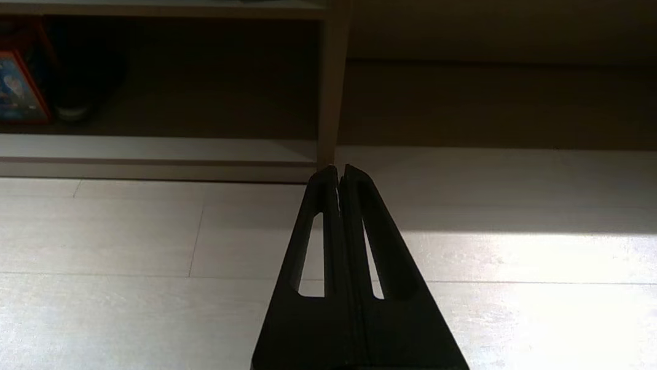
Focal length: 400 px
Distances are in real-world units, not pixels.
- Euclidean distance point (x=107, y=106) to point (x=212, y=294): 56.9 cm
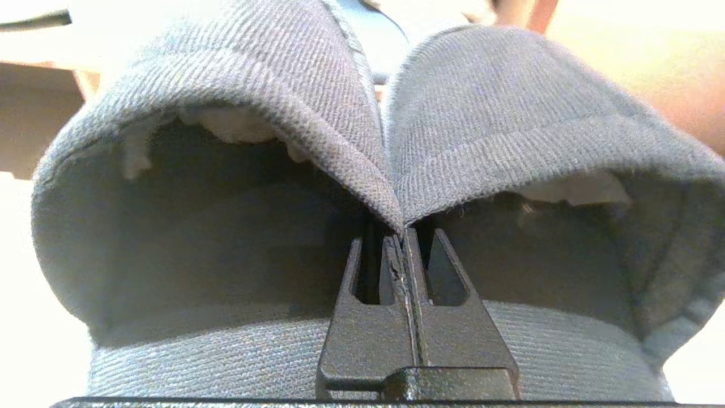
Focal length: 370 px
- Euclidean distance point (x=56, y=21) to point (x=65, y=49): 12.5 cm
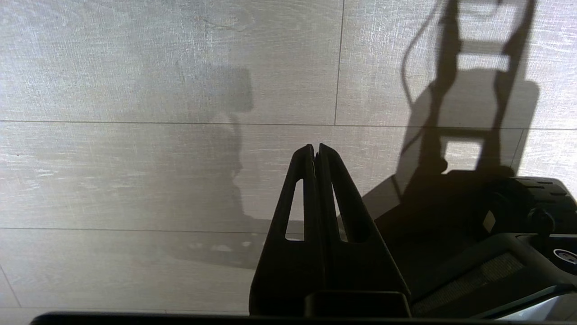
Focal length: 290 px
- Euclidean distance point (x=75, y=291) to point (x=525, y=153): 84.8 cm
